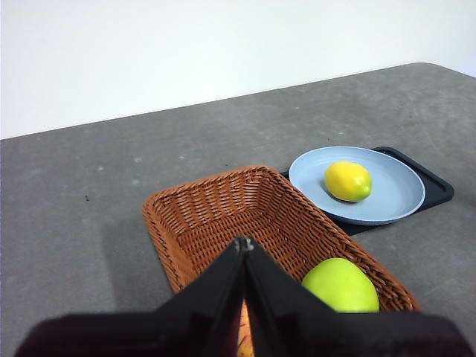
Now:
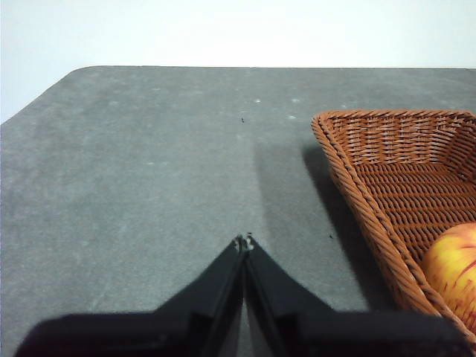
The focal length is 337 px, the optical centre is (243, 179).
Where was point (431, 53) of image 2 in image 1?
[250, 82]
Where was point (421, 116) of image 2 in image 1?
[231, 176]
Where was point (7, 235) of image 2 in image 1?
out of view
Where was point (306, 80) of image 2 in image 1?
[146, 131]
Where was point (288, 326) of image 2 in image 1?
on the gripper
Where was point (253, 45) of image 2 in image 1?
[85, 103]
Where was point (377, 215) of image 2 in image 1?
hidden
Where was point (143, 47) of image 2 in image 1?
out of view
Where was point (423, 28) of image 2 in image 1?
[237, 64]
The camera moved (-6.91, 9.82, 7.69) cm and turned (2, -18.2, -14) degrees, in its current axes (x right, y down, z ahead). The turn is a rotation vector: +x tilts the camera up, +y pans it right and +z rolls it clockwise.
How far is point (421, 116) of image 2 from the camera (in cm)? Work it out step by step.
In image 1: (231, 176)
Lens distortion: small
Without the rotation = (231, 176) rotated by (-2, 18.2, 14) degrees = (339, 198)
Disparity in x = 339 - 421 = -82 px
Pixels from centre = 339 - 243 = 96 px
Depth = (focal length * move right - pixels from centre * move ahead) / disparity = (337 * (-6.91) - 96 * 7.69) / (-82) = (-2328.67 - 738.24) / (-82) = -3066.91 / (-82) = 37.4 cm
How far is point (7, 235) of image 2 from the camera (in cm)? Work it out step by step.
In image 1: out of view, so can't triangulate
Depth ≈ 29.3 cm
